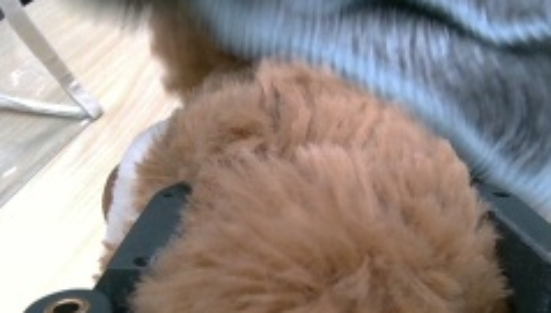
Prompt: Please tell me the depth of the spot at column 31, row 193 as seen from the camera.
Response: It's 29.1 cm away.

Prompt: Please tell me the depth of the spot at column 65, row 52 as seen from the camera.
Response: It's 44.0 cm away.

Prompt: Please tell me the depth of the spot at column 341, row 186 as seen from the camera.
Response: It's 7.7 cm away.

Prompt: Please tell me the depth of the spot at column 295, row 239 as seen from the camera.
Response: It's 7.1 cm away.

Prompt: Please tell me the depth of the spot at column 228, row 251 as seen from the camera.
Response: It's 7.2 cm away.

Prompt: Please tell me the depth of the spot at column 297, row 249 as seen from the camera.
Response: It's 7.0 cm away.

